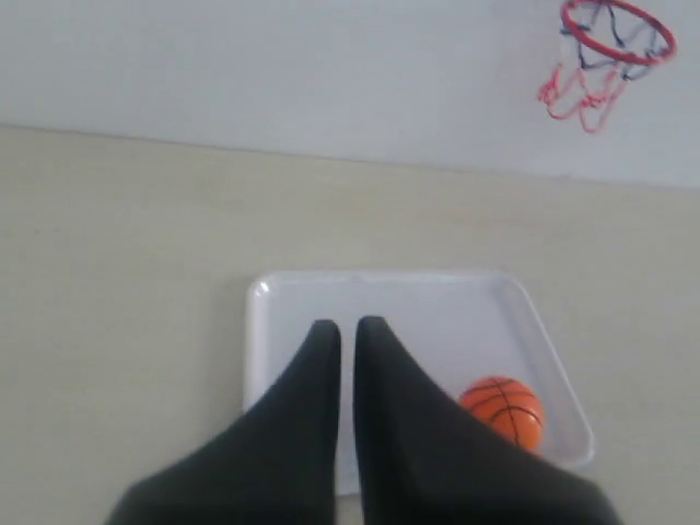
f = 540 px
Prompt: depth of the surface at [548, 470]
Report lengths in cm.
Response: 6.1 cm

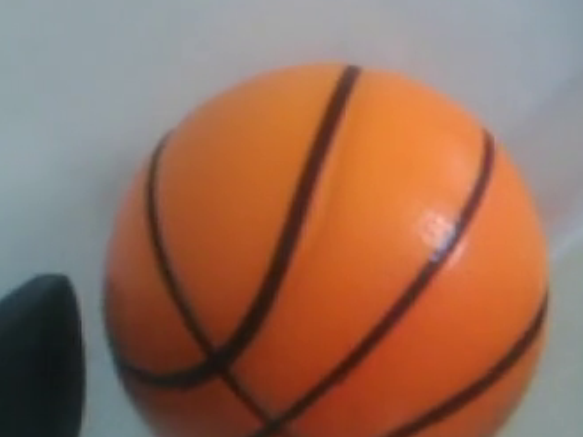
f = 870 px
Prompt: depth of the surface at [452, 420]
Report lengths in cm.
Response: 9.6 cm

